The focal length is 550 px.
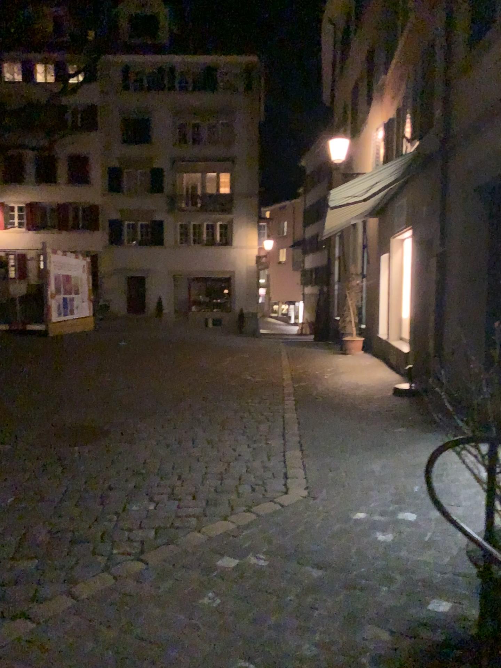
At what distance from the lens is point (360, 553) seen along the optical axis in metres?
2.91

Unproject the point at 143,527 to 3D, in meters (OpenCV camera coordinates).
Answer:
(-0.64, 1.20, 3.31)

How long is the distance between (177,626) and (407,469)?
2.33 metres

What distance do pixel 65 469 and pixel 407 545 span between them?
2.62 meters

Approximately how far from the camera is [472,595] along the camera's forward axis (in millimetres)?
2475

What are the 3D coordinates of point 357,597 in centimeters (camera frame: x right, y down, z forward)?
(49, 124, 252)

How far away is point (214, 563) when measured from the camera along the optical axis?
9.37 feet

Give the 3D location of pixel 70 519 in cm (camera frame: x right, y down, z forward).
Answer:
(-112, 120, 344)

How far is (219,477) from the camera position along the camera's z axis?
13.5ft

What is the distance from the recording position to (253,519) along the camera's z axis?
339cm

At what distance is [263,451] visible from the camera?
4.72 m

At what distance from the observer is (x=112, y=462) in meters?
4.43

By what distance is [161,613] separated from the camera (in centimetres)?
244

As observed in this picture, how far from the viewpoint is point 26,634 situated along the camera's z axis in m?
2.34
